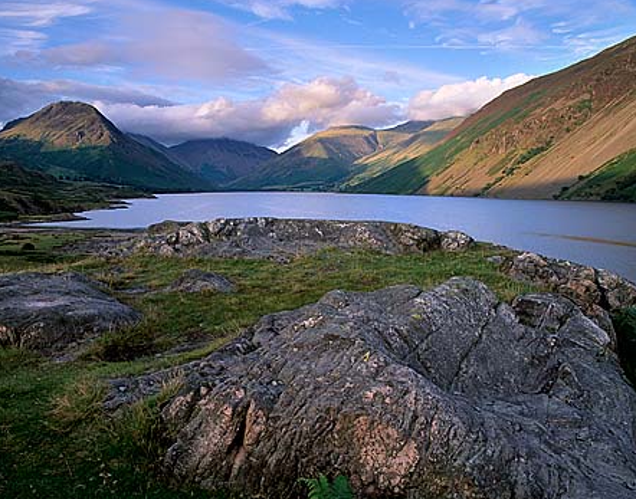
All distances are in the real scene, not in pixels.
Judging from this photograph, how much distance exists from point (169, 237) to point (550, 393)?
3000 centimetres

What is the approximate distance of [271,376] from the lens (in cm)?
995

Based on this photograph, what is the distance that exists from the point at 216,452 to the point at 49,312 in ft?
38.2

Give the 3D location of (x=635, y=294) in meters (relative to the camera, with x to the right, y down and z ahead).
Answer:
(14.45, 2.08, 22.03)

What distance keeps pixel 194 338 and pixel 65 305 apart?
542 cm

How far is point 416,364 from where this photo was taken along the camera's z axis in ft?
35.9

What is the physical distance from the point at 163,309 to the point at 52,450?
12105 millimetres

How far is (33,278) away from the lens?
850 inches

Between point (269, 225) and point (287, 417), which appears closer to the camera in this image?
point (287, 417)

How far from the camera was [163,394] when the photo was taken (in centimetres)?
988

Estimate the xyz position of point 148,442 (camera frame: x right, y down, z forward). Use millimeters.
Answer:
(-3317, 3787, 8713)

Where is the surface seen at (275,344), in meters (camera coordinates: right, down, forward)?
(-1.08, 2.40, 11.43)

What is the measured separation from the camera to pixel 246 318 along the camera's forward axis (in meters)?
19.5

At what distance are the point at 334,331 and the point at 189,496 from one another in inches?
182

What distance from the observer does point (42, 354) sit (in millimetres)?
14821

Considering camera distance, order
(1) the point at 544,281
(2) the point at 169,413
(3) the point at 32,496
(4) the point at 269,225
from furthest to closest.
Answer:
(4) the point at 269,225 > (1) the point at 544,281 > (2) the point at 169,413 > (3) the point at 32,496

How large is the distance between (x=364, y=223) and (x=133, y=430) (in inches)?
1207

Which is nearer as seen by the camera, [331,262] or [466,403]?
[466,403]

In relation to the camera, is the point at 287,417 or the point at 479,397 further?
the point at 479,397

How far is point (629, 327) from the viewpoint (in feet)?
59.3

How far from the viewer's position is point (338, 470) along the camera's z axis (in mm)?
7993

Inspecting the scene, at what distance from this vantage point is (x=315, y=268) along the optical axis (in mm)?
30109

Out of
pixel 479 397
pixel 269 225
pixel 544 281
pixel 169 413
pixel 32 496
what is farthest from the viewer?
pixel 269 225
